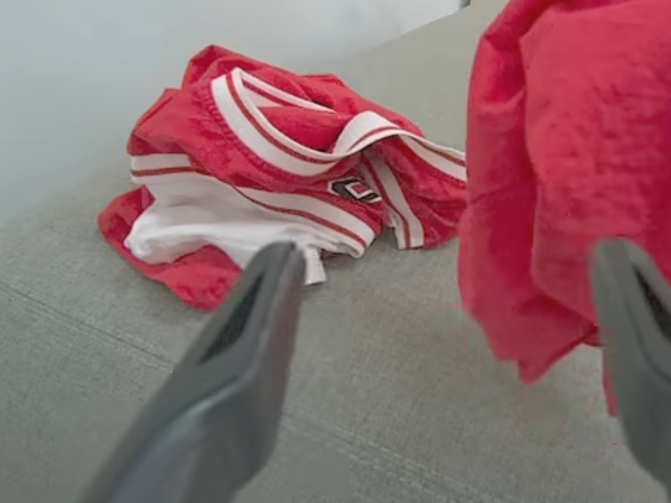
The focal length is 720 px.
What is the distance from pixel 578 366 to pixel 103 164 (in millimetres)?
633

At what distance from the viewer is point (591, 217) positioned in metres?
0.202

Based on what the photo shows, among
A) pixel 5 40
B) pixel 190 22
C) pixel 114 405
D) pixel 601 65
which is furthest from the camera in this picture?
pixel 190 22

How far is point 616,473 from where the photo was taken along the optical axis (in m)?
0.327

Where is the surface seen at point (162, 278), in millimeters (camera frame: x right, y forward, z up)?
(-91, 400, -14)

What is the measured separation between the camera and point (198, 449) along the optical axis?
3.03 inches

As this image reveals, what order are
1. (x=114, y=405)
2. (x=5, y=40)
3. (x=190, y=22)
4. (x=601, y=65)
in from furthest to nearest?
(x=190, y=22)
(x=5, y=40)
(x=114, y=405)
(x=601, y=65)

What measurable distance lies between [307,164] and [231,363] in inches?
11.73

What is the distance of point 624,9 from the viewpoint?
20.7cm

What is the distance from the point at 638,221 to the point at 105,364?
301 millimetres

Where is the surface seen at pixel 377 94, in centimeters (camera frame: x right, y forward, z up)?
(4.0, 64.7, 14.4)

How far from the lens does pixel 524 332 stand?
0.854 ft

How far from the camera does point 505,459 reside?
33.7cm

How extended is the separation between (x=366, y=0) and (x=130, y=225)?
36.15 inches

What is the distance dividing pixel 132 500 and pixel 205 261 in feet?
1.105

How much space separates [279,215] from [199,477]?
32.9 cm

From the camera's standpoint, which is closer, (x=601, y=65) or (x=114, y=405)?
(x=601, y=65)

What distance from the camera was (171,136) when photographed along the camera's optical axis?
15.23 inches

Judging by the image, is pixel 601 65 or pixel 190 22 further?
pixel 190 22

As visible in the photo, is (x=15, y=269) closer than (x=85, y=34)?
Yes

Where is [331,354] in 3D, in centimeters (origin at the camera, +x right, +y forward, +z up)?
(-0.1, 38.1, -5.3)

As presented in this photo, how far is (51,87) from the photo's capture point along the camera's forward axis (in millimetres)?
742

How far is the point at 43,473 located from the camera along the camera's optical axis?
42.8 centimetres
